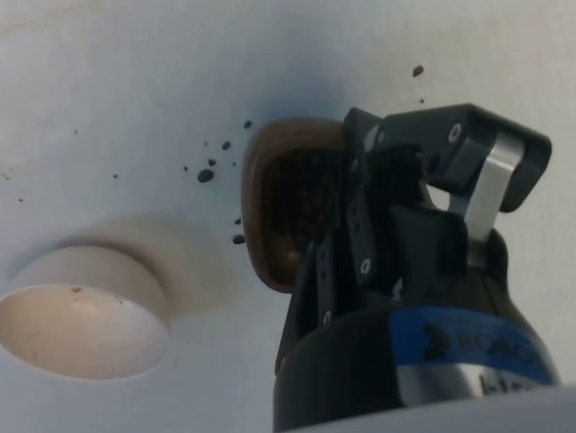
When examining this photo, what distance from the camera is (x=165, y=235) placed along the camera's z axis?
0.401 m

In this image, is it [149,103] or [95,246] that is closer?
[149,103]

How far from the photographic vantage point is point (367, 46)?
0.297 meters

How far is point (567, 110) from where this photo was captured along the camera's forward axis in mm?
325

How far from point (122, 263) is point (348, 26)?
8.28 inches

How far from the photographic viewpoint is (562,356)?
0.513 m

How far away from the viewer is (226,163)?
0.353 metres

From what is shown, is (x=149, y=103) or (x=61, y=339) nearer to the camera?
(x=149, y=103)

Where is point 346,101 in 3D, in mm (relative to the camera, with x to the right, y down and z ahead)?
(32, -63, 321)

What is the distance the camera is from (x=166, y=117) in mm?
329

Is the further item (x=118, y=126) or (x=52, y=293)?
(x=52, y=293)

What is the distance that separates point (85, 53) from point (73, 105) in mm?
36

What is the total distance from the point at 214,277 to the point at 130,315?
0.244ft

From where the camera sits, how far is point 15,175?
0.360m

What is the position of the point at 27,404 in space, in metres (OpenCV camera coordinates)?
(-0.259, 0.187, 0.581)

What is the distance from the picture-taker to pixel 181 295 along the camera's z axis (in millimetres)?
451

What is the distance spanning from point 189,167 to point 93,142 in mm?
57

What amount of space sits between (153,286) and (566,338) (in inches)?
13.62

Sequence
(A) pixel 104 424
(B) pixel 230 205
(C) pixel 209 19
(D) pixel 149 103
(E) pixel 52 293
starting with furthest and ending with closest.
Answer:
(A) pixel 104 424 → (E) pixel 52 293 → (B) pixel 230 205 → (D) pixel 149 103 → (C) pixel 209 19

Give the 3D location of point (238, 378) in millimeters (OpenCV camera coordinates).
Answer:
(-47, 151, 544)

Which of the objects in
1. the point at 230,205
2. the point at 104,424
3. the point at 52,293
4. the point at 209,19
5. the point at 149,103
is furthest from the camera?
the point at 104,424

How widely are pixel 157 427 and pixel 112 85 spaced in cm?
42.7

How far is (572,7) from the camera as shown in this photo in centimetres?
28.2
